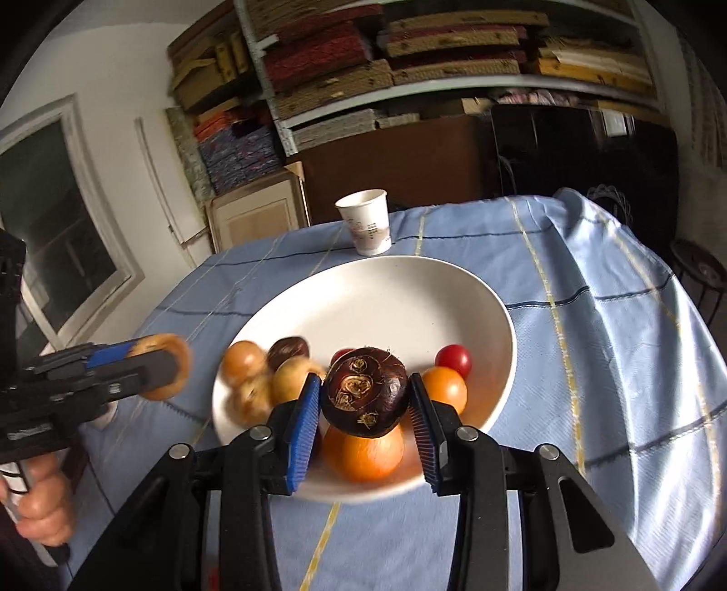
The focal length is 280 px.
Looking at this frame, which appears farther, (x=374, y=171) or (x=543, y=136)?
(x=374, y=171)

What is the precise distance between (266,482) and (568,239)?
15.56 inches

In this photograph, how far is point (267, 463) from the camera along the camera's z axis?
2.71 inches

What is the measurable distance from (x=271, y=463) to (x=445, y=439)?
5.3cm

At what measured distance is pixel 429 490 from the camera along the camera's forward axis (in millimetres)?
147

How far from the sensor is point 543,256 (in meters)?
0.297

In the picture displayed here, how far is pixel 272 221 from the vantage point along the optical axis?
1.284m

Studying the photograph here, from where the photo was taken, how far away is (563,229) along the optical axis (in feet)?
1.046

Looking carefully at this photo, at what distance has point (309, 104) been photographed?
974 millimetres

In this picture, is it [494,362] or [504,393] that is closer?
[504,393]

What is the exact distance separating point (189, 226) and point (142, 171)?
1.475 ft

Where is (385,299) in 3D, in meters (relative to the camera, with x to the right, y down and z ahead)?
(0.022, -0.011, 0.299)

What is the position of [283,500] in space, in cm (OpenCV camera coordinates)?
(-5.8, 13.5, 16.0)

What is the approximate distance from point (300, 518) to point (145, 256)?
1489mm

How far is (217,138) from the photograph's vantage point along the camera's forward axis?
121.5cm

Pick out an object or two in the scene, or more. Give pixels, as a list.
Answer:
- dark chestnut-like fruit (289,350)

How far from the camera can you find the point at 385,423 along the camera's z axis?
0.345 feet

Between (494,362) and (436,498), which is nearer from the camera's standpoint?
(436,498)
